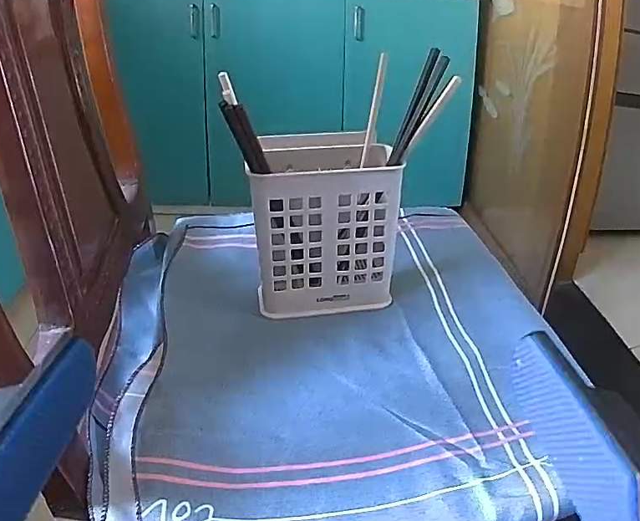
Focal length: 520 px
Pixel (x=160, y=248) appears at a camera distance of 59.8 cm.
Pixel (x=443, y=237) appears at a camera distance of 63.4 cm.
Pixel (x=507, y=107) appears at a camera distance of 135.5 cm.
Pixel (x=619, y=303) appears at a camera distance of 129.1 cm.
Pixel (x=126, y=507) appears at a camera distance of 29.9 cm.
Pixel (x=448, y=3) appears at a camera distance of 138.1 cm.
